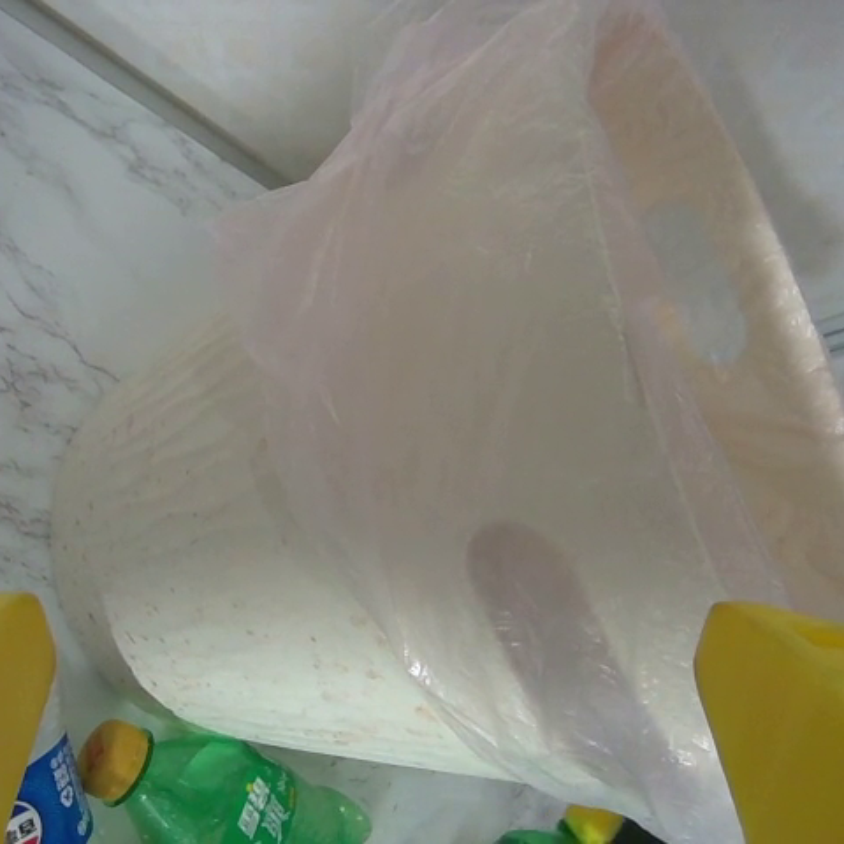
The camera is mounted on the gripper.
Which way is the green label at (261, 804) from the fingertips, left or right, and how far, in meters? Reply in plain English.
The left/right displacement of the green label at (261, 804) relative to the tool tip is 0.051 meters left.
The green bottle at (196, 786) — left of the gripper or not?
Yes.
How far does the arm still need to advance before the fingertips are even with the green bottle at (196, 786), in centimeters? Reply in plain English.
The green bottle at (196, 786) lies ahead of the gripper tips, along the gripper axis, by 11.5 centimeters.
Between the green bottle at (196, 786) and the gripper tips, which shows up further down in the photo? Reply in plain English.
In the photo, the green bottle at (196, 786) appears further down.
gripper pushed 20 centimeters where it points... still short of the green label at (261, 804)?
No.
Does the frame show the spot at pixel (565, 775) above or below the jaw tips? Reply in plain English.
In the frame, the spot at pixel (565, 775) is below the jaw tips.
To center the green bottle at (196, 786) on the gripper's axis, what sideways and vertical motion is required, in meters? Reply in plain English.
In the end effector's frame, pointing the fingers straight at the green bottle at (196, 786) calls for a shift of 0.080 meters left and 0.221 meters down.
